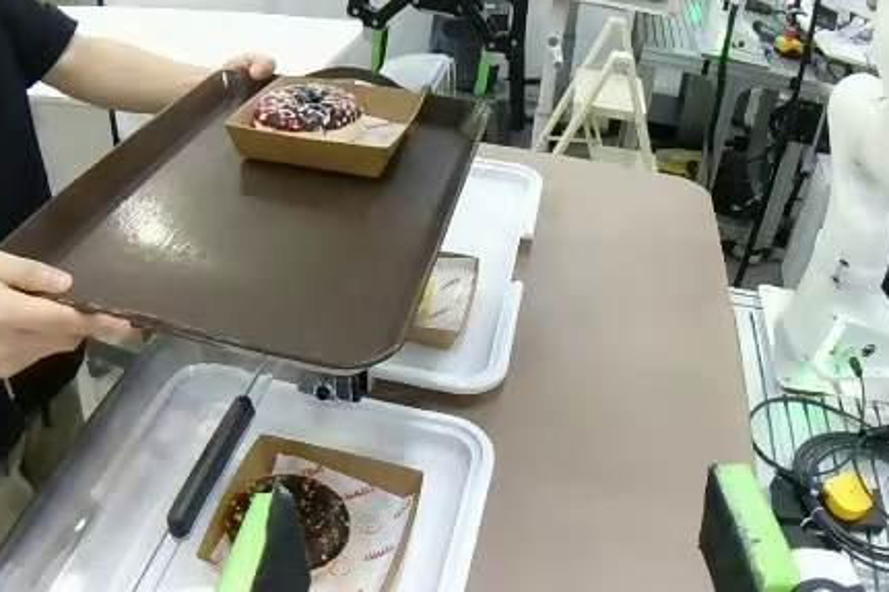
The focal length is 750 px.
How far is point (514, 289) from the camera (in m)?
0.795
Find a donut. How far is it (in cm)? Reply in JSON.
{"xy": [298, 108], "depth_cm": 61.8}
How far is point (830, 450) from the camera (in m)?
0.839
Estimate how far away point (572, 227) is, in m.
0.958
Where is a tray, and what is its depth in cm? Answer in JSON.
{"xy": [196, 242], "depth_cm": 50.9}
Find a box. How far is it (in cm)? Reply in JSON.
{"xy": [392, 106], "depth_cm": 65.8}
